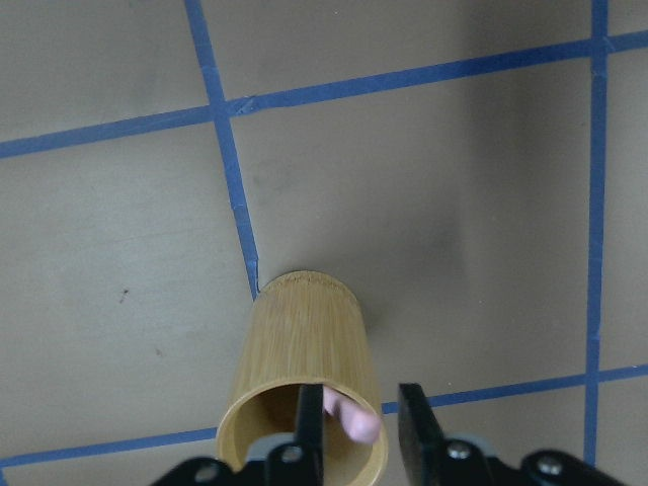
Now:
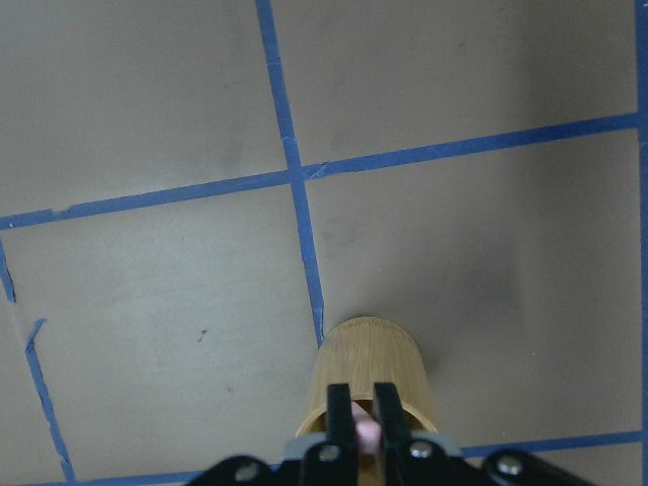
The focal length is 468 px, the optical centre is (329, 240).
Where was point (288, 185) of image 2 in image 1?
[211, 123]
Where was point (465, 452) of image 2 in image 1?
hidden
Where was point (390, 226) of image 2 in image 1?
[327, 169]
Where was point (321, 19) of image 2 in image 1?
out of view
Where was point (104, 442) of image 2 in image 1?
[23, 416]
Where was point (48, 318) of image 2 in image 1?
out of view
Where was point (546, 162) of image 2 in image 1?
[494, 95]
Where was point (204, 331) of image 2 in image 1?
[125, 291]
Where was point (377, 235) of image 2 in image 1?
[313, 179]
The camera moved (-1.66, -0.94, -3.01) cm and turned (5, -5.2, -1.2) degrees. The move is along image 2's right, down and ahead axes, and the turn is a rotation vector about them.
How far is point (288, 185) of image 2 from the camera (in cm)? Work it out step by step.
Match in image 1: (211, 123)
Lens distortion: small
Corrected for the turn = (211, 123) rotated by (-5, 5.2, 1.2) degrees = (259, 165)
Parallax in x = 259 - 288 = -29 px
Pixels from centre = 259 - 329 = -70 px
Depth = (focal length * move right - pixels from centre * move ahead) / parallax = (468 * (-1.66) - (-70) * (-3.01)) / (-29) = (-776.88 - 210.7) / (-29) = -987.58 / (-29) = 34.1 cm
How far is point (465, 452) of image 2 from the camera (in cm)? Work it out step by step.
Match in image 1: hidden, so can't triangulate
Depth by eye ≈ 37.7 cm
